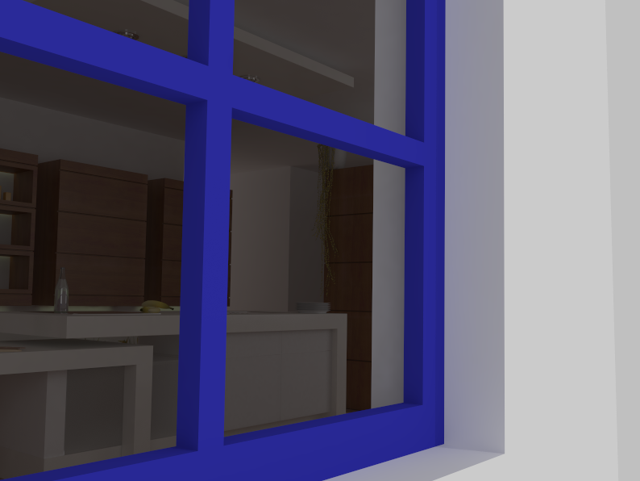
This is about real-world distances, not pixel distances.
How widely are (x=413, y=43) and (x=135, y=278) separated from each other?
5.72 metres

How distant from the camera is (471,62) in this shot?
0.97 m

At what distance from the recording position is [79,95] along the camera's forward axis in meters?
5.73

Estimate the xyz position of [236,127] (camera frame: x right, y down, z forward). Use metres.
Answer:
(-0.79, -1.07, 6.75)

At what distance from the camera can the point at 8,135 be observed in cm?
584

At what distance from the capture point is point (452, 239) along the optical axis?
0.96 m

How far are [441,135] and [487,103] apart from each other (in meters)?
0.07

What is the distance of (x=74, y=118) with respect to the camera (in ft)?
20.8

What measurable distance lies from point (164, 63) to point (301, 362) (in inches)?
159

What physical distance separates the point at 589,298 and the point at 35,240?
18.2ft

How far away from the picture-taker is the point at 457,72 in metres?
0.98

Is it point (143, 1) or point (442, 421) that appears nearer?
point (442, 421)

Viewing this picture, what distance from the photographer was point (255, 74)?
4.70 m

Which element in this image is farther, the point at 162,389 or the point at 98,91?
the point at 98,91

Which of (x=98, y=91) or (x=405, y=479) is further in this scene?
(x=98, y=91)

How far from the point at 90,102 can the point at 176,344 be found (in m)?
2.71

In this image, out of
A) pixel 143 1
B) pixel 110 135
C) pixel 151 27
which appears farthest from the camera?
pixel 110 135

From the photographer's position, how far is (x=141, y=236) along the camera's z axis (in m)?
6.42

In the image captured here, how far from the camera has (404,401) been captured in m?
0.93

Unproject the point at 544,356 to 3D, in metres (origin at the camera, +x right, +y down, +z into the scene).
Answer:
(0.31, 0.16, 1.01)

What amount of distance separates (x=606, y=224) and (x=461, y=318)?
46cm

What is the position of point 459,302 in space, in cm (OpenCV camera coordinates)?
(18, 8, 95)

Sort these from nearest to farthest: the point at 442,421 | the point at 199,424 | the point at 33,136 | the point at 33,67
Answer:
the point at 199,424
the point at 442,421
the point at 33,67
the point at 33,136
